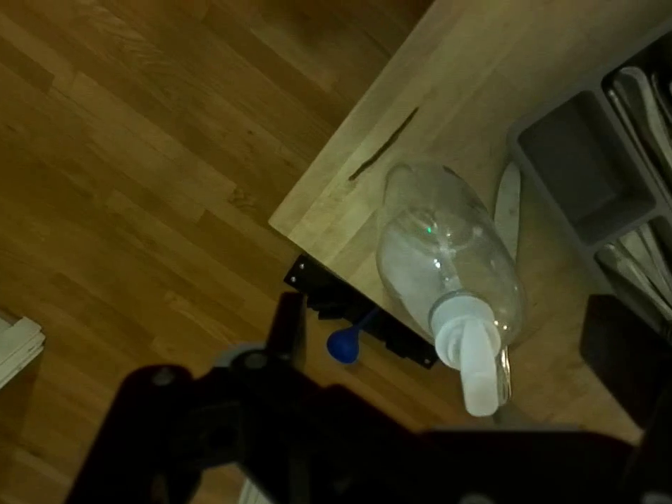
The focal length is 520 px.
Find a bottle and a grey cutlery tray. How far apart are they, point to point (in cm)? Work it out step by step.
Bottle: at (442, 258), depth ≈ 27.2 cm
Grey cutlery tray: at (574, 152), depth ≈ 42.1 cm
Difference across the image ≈ 16.0 cm
Depth difference = 42.1 - 27.2 = 14.9 cm
Straight-line distance = sqrt(difference across the image^2 + depth difference^2) = sqrt(16.0^2 + 14.9^2) = 21.9 cm
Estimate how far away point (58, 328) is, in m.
1.676
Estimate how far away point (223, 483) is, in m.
1.869
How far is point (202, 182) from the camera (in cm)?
143.4
